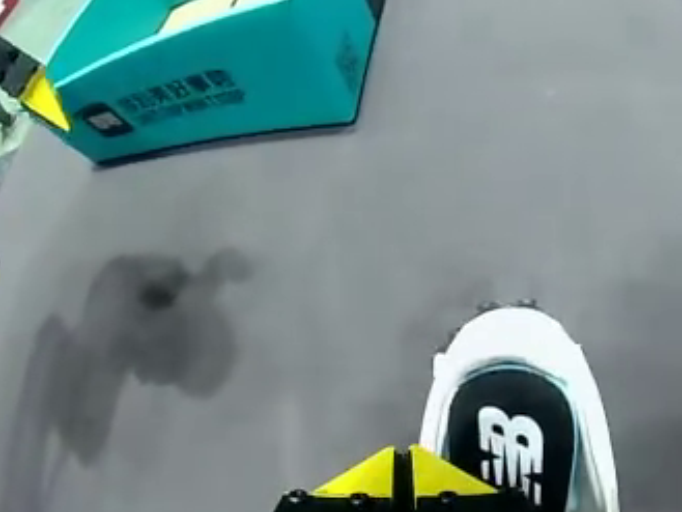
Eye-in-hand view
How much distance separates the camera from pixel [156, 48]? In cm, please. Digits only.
30.1
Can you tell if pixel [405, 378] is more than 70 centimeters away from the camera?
nope
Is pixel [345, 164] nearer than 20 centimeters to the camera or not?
nope
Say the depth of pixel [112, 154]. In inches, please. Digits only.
18.6
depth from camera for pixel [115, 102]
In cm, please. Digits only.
37.3
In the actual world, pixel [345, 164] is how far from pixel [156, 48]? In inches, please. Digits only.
7.3
